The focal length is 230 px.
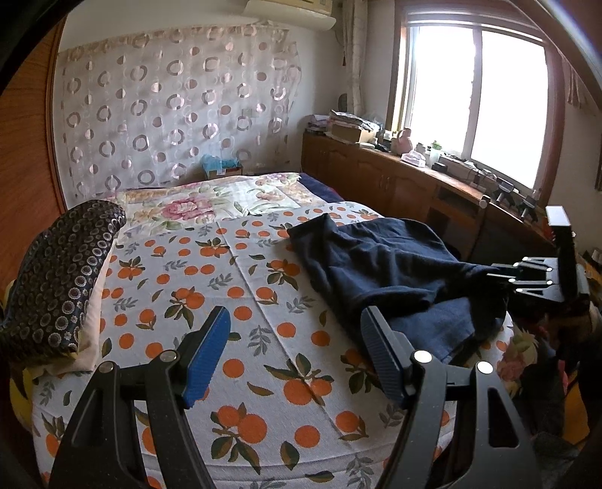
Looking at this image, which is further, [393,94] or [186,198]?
[393,94]

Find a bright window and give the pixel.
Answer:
(489,94)

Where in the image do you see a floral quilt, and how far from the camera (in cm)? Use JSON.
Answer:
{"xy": [211, 203], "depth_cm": 101.3}

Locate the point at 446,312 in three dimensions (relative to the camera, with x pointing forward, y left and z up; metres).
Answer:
(0.217, -0.168, -0.064)

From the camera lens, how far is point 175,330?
8.42 inches

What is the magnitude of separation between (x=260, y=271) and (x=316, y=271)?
7.4 cm

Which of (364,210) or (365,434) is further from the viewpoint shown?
(364,210)

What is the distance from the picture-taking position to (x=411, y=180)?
4.226 feet

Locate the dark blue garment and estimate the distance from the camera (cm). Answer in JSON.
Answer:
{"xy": [395, 271], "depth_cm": 28.1}

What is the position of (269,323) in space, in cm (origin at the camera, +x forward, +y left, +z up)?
(23.8, 2.7, -7.2)

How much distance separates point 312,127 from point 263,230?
194.8 cm

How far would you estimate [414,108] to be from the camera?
1472 mm

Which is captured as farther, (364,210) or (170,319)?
(364,210)

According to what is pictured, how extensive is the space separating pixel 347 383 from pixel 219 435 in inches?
4.80

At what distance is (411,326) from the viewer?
207 mm

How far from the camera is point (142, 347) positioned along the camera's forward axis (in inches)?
7.43

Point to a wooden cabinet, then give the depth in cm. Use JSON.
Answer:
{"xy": [376, 169], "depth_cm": 148.6}

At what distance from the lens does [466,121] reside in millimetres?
1147

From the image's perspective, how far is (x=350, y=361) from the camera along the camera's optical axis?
209 mm

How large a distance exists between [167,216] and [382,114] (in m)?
1.848

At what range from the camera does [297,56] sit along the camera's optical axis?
1.530 m

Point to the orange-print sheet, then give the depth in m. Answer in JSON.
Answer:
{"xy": [225, 282], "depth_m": 0.283}
